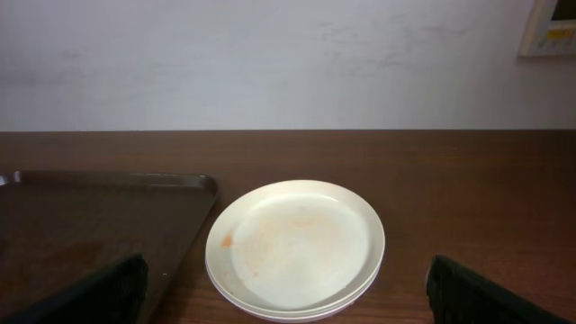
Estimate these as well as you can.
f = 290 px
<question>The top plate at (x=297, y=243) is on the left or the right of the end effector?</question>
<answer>right</answer>
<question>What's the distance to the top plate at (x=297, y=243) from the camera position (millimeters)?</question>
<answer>Estimated at 328 mm.</answer>
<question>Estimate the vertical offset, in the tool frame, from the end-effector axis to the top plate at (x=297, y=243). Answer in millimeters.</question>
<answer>You'd move 149 mm down.</answer>
